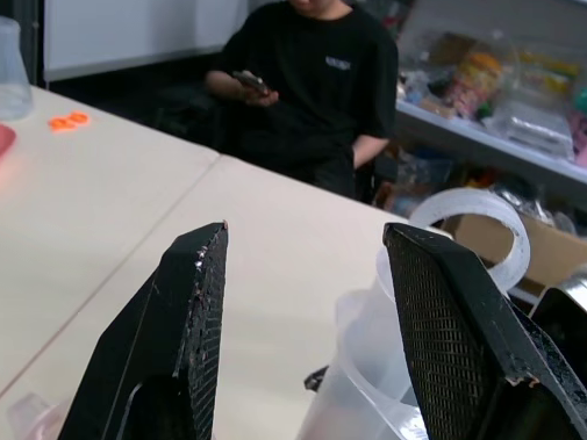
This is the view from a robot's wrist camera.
Find the distance between the point at (x=348, y=77) and the camera. Answer in millimetres.

1200mm

Is the point at (x=179, y=272) more than 100mm from where the picture was taken? Return a boolean.

false

is the camera less than 700mm away from the point at (x=379, y=92)
Return a boolean.

false

Can you tell me which is farther away, the point at (x=37, y=120) or the point at (x=370, y=130)?

the point at (x=370, y=130)

Which of these is closer to the viewer: the point at (x=140, y=315) or the point at (x=36, y=116)?

the point at (x=140, y=315)

How far is it from the point at (x=179, y=272) over to the point at (x=36, y=116)? Answer in millimetres.

721mm

The point at (x=370, y=130) is how far from the point at (x=379, y=92)? Answer in millimetres.

105mm

